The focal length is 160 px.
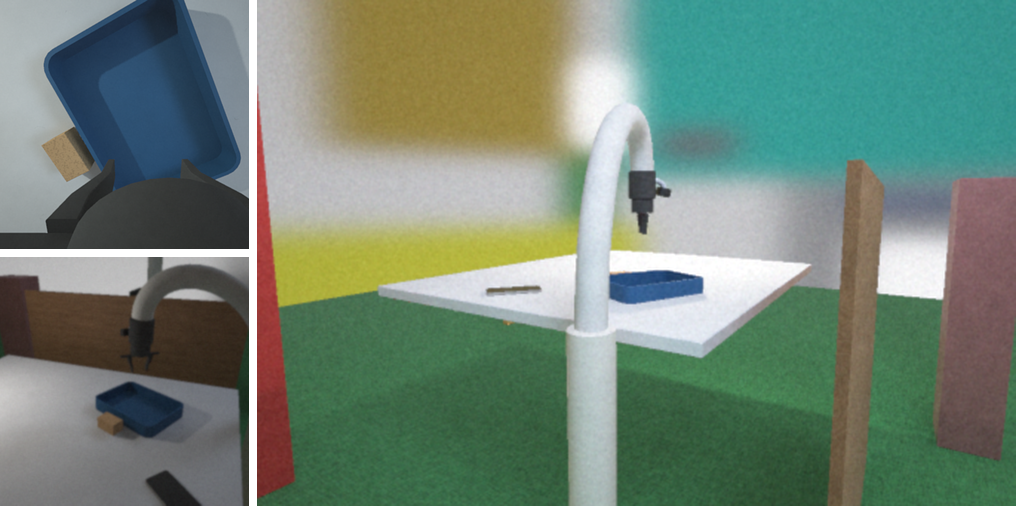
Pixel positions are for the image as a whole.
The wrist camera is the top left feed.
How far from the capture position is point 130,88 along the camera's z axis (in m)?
0.25

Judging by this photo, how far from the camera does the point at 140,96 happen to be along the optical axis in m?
0.25

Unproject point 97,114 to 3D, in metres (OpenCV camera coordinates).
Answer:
(-0.044, -0.016, 0.262)

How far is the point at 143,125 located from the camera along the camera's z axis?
0.26 meters

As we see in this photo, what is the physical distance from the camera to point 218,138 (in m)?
0.26

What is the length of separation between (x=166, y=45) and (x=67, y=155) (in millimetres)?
218

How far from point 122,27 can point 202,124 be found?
7.50 inches

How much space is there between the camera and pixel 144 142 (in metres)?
0.27

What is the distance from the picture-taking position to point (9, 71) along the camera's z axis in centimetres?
25.9

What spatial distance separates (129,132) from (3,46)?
0.774 feet

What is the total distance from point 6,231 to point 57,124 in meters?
0.26

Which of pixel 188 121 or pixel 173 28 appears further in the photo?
pixel 188 121

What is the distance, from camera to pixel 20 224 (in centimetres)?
32.9

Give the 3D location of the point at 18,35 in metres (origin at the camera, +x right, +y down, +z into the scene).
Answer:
(-0.160, -0.134, 0.246)

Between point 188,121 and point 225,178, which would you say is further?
point 225,178

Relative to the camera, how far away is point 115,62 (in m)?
0.24
